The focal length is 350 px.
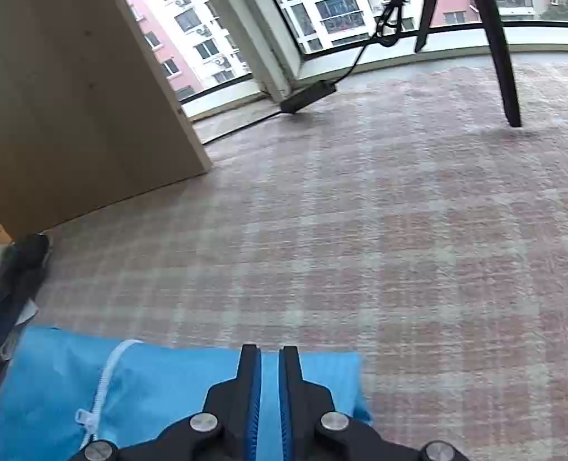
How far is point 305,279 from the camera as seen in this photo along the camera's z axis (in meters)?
0.220

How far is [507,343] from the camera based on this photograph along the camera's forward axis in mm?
143

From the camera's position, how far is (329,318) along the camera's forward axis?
196 mm

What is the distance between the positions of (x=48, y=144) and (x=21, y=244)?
147 mm

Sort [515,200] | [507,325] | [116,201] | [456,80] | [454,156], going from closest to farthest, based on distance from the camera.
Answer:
[507,325]
[515,200]
[454,156]
[456,80]
[116,201]

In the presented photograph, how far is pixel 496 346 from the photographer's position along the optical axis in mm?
146

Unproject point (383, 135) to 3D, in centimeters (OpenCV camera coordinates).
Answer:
(8.6, -8.3, 28.2)

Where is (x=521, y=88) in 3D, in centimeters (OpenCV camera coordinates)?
(23.3, -14.6, 25.8)

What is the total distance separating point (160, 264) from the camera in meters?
0.288

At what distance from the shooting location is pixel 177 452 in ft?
0.198

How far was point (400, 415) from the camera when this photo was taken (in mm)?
144

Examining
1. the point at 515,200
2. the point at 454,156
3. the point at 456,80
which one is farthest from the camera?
the point at 456,80

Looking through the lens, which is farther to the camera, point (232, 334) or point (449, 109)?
point (449, 109)

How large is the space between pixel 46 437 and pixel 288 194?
25.9cm

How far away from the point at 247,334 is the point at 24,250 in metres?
0.382

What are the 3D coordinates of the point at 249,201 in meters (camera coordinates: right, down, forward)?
(-0.029, -0.025, 0.294)

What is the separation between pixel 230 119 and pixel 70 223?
27.7cm

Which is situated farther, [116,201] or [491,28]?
[116,201]

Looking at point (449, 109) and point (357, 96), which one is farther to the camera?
point (357, 96)

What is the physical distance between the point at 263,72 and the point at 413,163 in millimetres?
217

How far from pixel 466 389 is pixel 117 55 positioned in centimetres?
38.5

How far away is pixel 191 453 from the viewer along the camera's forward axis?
61mm

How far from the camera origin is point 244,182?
0.313 meters
